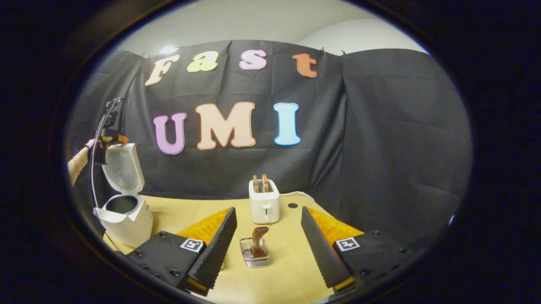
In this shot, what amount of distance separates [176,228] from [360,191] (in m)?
1.143

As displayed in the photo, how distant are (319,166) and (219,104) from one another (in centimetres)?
80.9

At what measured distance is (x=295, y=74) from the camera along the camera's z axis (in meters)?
0.815

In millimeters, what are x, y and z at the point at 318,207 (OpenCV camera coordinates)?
(272, 335, 671)

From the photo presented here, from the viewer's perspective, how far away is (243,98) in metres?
0.777

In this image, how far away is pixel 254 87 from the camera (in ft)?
2.561

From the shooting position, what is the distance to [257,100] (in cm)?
79.8

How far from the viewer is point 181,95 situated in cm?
68.2

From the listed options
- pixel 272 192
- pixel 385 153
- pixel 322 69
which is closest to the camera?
pixel 272 192

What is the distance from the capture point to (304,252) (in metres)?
0.352

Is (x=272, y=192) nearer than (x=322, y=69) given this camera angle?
Yes

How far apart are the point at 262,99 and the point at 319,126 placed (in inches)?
16.93

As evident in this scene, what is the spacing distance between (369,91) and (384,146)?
18.35 inches

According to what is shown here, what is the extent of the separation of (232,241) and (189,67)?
1217mm

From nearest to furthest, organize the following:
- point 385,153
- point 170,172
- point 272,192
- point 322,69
point 272,192 < point 385,153 < point 170,172 < point 322,69

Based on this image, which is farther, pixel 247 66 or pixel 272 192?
pixel 247 66

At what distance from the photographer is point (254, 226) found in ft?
1.730

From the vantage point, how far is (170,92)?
65.8cm

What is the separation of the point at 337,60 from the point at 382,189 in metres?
1.275

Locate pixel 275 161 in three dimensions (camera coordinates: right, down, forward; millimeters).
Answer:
(38, 46, 857)

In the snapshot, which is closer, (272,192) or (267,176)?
(272,192)

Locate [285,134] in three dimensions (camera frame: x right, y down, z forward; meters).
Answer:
(0.103, -0.150, 0.850)

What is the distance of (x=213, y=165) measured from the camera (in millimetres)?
800
